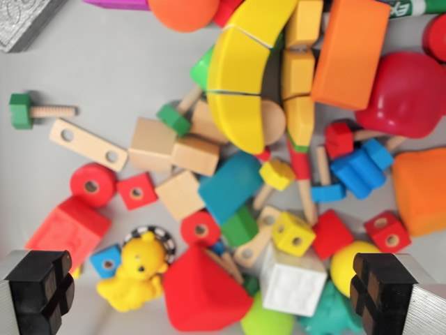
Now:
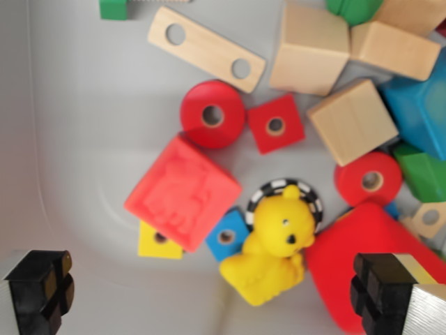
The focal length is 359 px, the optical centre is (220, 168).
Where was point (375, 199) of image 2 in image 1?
[203, 242]
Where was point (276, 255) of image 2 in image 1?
[135, 278]
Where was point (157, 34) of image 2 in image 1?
[55, 135]
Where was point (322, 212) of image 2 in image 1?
[174, 248]
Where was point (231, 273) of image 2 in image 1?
[103, 290]
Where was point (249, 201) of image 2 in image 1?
[123, 240]
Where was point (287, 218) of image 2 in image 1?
[138, 254]
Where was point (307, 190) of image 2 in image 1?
[162, 234]
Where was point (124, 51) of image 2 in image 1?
[35, 144]
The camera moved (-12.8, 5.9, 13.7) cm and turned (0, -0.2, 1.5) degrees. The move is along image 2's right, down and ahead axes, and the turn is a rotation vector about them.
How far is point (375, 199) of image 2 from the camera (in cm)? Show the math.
Match in image 1: (203, 242)
Lens distortion: small
With the camera's turn undone = (203, 242) rotated by (0, 0.2, -1.5) degrees = (206, 242)
Parallax in x = 206 − 375 = -169 px
Pixels from centre = 206 − 220 = -14 px
Depth = (focal length × move right − pixels from centre × move ahead) / parallax = (359 × (-12.8) − (-14) × 13.7) / (-169) = (-4595.2 − (-191.8)) / (-169) = -4403.4 / (-169) = 26.1 cm
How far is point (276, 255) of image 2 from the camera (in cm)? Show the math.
Match in image 1: (135, 278)
Lens distortion: small
With the camera's turn undone = (135, 278) rotated by (0, 0.2, -1.5) degrees = (139, 280)
Parallax in x = 139 − 276 = -137 px
Pixels from centre = 139 − 220 = -81 px
Depth = (focal length × move right − pixels from centre × move ahead) / parallax = (359 × (-12.8) − (-81) × 13.7) / (-137) = (-4595.2 − (-1109.7)) / (-137) = -3485.5 / (-137) = 25.4 cm
